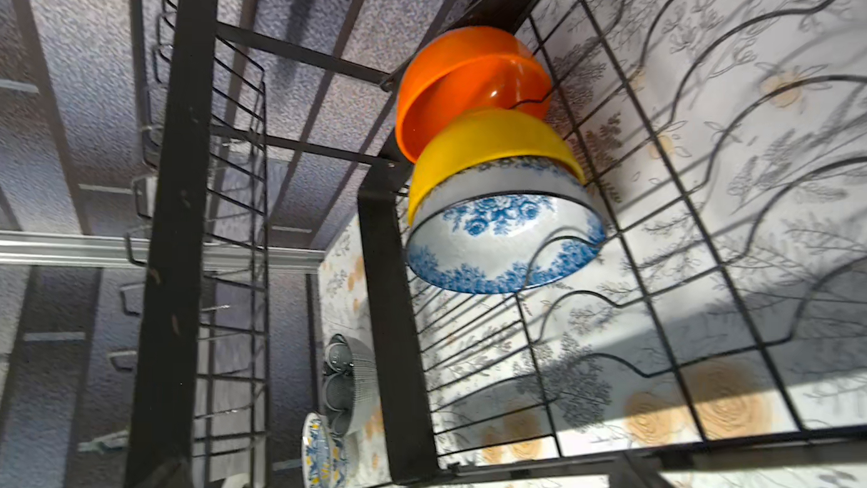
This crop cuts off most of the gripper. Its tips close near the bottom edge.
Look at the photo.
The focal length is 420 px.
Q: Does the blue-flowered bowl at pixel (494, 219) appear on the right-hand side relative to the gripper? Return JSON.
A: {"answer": true}
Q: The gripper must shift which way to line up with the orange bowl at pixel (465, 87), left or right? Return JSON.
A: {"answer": "right"}
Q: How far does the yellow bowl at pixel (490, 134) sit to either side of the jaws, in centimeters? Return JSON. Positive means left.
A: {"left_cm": -4.9}
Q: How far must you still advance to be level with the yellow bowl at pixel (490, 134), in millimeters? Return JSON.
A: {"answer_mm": 170}
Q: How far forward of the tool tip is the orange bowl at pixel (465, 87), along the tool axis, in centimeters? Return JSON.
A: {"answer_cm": 27.6}
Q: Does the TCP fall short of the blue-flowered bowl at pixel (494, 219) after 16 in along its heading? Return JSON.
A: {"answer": false}
